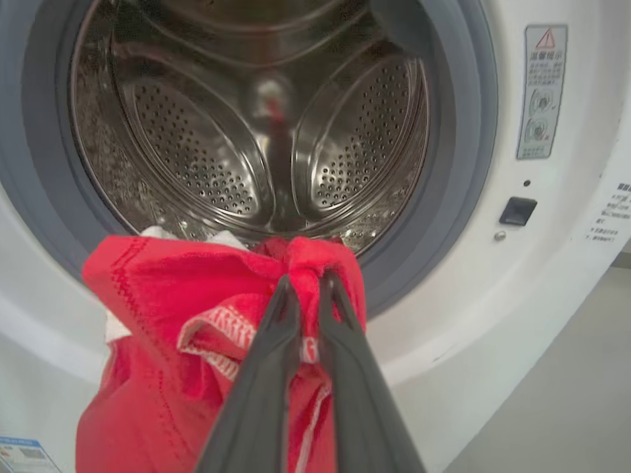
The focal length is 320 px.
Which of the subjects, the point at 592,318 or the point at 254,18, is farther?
the point at 592,318

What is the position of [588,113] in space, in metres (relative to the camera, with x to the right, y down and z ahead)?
(0.178, -0.081, 0.208)

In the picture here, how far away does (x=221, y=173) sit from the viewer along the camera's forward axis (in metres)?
0.594

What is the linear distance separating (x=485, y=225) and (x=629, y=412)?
81.4 cm

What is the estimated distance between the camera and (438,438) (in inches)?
15.22

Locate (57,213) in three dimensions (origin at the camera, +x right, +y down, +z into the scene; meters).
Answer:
(-0.185, -0.016, 0.222)

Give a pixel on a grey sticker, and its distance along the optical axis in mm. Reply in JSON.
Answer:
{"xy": [541, 92], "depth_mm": 205}

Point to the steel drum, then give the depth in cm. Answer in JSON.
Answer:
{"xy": [256, 131], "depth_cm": 55.5}

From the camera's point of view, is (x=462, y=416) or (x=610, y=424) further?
(x=610, y=424)

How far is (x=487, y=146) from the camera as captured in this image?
219 mm

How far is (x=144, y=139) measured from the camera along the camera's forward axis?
0.560 m

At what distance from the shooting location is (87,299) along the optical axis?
0.259m

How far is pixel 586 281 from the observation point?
26.6cm

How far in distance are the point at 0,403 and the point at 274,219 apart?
463 millimetres

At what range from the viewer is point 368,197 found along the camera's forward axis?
60.8 cm

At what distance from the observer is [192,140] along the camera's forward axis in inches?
22.17

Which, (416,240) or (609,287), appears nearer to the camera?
(416,240)

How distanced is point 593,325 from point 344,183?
0.926m

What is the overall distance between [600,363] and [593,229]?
2.752ft
